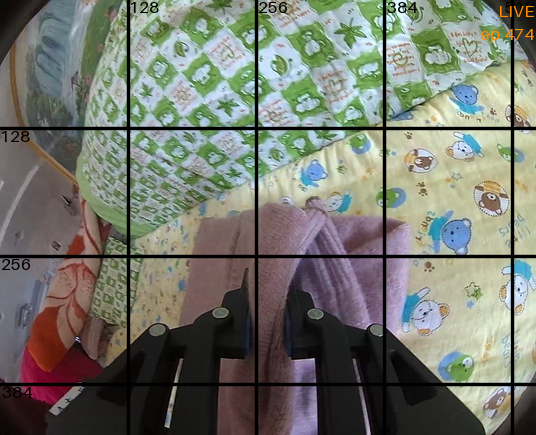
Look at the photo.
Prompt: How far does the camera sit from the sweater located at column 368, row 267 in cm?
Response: Depth: 11.4 centimeters.

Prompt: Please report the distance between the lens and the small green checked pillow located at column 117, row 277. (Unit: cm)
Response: Roughly 58.2 centimeters.

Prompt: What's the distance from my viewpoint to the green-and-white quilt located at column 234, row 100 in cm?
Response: Somewhere near 19.9 centimeters.

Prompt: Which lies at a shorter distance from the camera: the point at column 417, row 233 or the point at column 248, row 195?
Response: It looks like the point at column 417, row 233 is nearer.

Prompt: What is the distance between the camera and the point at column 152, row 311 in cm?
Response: The camera is 43.7 centimeters from the point at column 152, row 311.

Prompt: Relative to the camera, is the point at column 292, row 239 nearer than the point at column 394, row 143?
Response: yes

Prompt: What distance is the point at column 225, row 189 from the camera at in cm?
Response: About 34.5 centimeters from the camera.

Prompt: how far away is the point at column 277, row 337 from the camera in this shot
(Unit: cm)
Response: It's 7.9 centimeters away.

